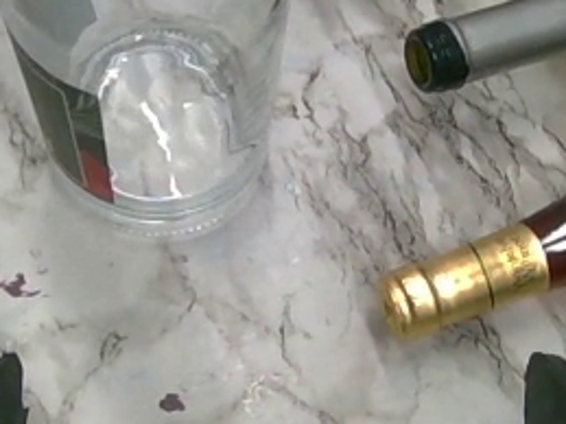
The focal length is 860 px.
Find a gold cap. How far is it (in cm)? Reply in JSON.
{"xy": [451, 289], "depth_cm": 32.8}
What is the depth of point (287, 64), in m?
0.40
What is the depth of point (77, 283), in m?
0.35
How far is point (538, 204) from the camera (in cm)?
38.6
